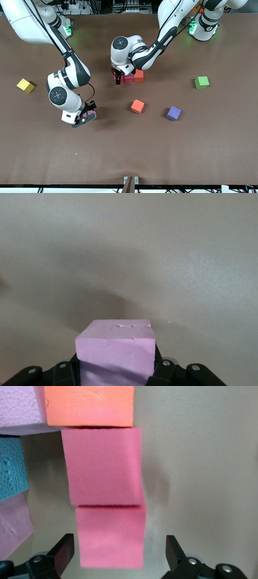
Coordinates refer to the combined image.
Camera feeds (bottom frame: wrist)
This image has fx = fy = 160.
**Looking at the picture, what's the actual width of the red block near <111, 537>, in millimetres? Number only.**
57

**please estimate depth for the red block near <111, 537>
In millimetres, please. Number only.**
136

